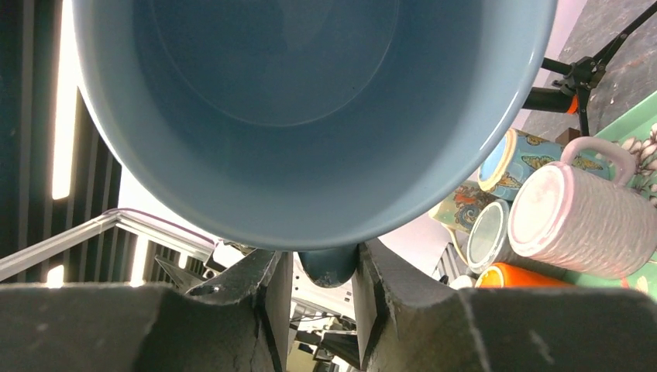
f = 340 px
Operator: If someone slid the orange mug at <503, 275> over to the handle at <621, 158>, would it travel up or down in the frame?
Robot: up
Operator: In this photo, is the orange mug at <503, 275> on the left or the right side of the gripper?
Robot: right
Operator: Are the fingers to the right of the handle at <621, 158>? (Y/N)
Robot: N
